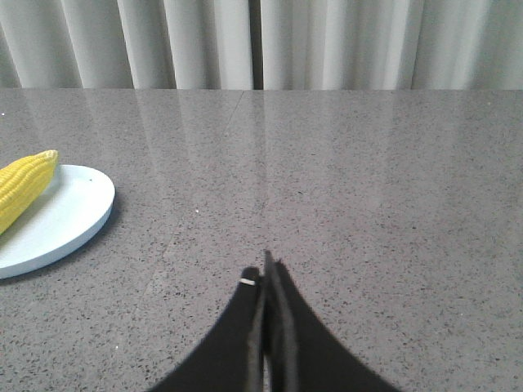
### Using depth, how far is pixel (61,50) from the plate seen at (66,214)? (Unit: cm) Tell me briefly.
Straight-line distance, pixel (61,50) to the plate seen at (66,214): 51.9 centimeters.

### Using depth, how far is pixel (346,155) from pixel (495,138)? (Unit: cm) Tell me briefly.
Straight-line distance, pixel (346,155) to pixel (495,138): 21.2 centimeters.

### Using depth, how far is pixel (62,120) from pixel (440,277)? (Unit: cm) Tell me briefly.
Straight-line distance, pixel (62,120) to pixel (440,277): 61.3 centimeters.

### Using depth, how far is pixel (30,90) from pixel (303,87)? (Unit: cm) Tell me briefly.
Straight-line distance, pixel (30,90) to pixel (303,87): 54.8 centimeters.

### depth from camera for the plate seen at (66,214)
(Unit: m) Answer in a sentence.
The distance from the camera to the plate seen at (66,214) is 0.433 meters.

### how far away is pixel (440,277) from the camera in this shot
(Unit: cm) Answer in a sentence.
In this image, the depth of pixel (440,277) is roughly 33.8 centimeters.

